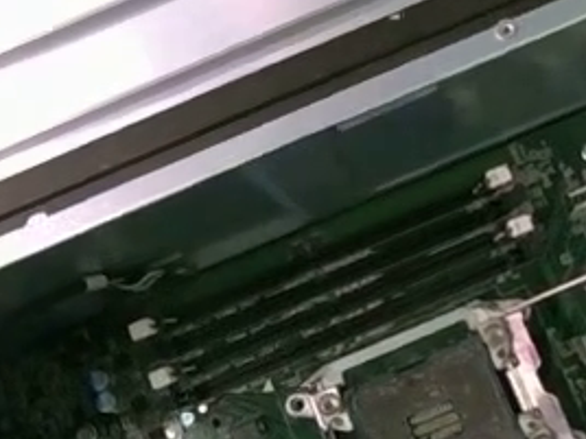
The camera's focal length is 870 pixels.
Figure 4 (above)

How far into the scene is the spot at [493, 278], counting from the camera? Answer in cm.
Along the camera's viewing axis, the spot at [493, 278] is 33.2 cm out.
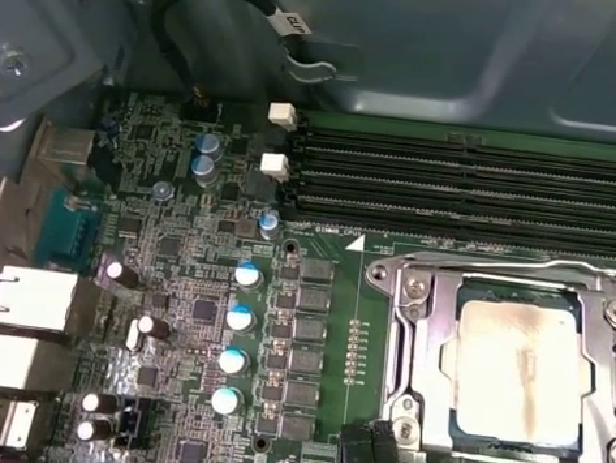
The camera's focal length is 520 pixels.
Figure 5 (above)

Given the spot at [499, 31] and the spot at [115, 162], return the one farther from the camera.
Between the spot at [499, 31] and the spot at [115, 162], the object deeper in the scene is the spot at [115, 162].
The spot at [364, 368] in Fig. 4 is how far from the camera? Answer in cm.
Measured from the camera, the spot at [364, 368] in Fig. 4 is 33.6 cm away.
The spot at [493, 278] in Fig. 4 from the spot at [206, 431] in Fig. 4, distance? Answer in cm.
Between the spot at [493, 278] in Fig. 4 and the spot at [206, 431] in Fig. 4, the distance is 12.7 cm.
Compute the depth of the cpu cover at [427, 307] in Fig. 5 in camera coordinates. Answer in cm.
The cpu cover at [427, 307] in Fig. 5 sits 17.2 cm from the camera.
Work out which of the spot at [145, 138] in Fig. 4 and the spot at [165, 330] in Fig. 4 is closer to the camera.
Of the spot at [145, 138] in Fig. 4 and the spot at [165, 330] in Fig. 4, the one in front from the camera's view is the spot at [145, 138] in Fig. 4.
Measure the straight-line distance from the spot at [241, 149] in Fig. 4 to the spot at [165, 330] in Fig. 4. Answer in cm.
The estimated distance from the spot at [165, 330] in Fig. 4 to the spot at [241, 149] in Fig. 4 is 15.8 cm.
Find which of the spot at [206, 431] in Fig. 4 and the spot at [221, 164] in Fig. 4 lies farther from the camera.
Depth comparison of the spot at [206, 431] in Fig. 4 and the spot at [221, 164] in Fig. 4: the farther is the spot at [206, 431] in Fig. 4.
